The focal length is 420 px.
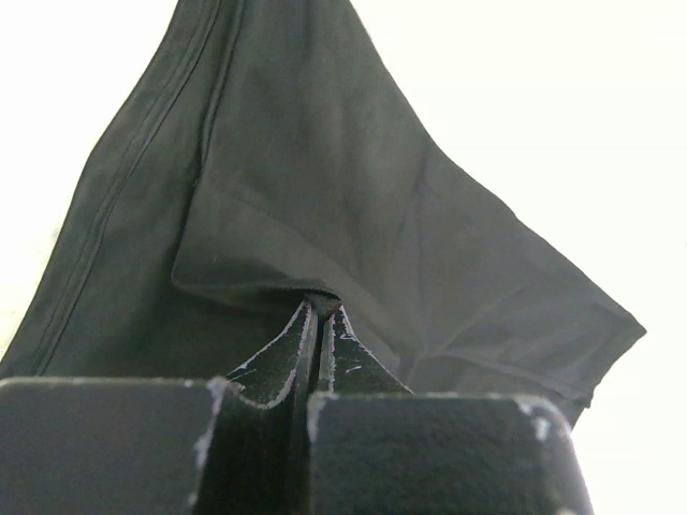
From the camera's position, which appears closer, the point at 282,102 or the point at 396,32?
the point at 282,102

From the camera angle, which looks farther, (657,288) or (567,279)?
(657,288)

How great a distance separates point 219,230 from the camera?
0.626ft

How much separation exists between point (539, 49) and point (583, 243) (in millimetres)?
193

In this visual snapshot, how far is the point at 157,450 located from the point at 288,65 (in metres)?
0.19

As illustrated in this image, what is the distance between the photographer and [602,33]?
305mm

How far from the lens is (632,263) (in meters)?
0.47

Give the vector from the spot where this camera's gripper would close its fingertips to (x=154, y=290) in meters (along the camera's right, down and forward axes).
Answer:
(-0.077, -0.004, 0.035)

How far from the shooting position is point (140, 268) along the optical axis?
179 millimetres

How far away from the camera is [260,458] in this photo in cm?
5.4

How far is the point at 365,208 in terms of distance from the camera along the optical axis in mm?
232

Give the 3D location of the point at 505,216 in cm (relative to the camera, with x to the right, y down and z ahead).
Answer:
(11.9, -3.2, 30.5)

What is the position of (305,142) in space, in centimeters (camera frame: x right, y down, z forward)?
(-1.8, -5.7, 20.1)

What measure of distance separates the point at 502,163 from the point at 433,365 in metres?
0.15

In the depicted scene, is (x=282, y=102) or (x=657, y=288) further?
(x=657, y=288)

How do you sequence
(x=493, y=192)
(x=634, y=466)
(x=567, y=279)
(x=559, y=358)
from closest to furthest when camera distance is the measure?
(x=493, y=192), (x=567, y=279), (x=559, y=358), (x=634, y=466)

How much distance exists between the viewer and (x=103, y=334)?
179 mm

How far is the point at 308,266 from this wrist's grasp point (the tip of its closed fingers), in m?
0.08

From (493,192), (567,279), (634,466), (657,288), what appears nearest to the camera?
(493,192)

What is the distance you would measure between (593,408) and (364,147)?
52.1 cm

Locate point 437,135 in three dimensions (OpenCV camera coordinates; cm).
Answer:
(5.7, -7.4, 24.8)

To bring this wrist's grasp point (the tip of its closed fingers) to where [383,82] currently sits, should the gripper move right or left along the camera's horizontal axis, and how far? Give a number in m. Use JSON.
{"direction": "right", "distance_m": 0.028}

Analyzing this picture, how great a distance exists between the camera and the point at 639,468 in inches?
26.22

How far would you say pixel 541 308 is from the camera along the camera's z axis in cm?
37.0

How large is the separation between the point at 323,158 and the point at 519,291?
0.715ft

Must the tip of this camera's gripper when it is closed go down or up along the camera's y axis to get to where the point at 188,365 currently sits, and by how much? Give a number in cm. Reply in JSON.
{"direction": "down", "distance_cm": 3.4}

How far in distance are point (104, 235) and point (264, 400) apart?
0.14m
